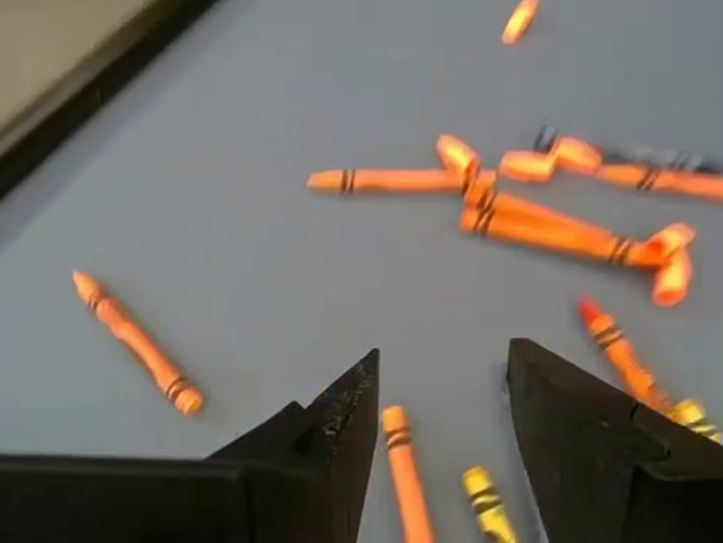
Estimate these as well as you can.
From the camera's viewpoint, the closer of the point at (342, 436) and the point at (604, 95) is the point at (342, 436).
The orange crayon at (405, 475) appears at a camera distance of 0.171 m.
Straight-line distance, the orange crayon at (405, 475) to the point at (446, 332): 0.061 m.
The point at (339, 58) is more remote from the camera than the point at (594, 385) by 0.229 m.
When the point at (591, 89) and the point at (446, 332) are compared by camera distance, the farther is the point at (591, 89).
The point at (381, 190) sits 0.249 m from the camera.
